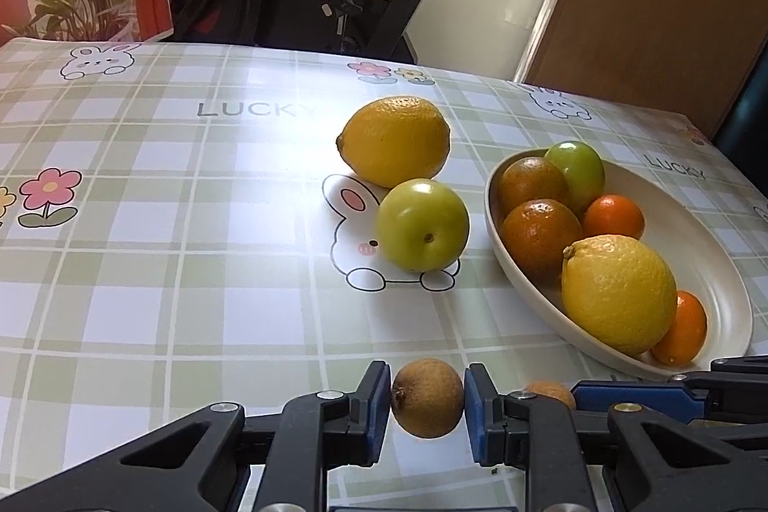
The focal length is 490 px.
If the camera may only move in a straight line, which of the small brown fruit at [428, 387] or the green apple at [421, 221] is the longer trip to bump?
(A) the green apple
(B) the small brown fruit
(A) the green apple
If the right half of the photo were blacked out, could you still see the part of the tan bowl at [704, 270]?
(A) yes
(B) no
(B) no
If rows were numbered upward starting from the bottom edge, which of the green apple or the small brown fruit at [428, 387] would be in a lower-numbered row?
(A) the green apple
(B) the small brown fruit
(B) the small brown fruit
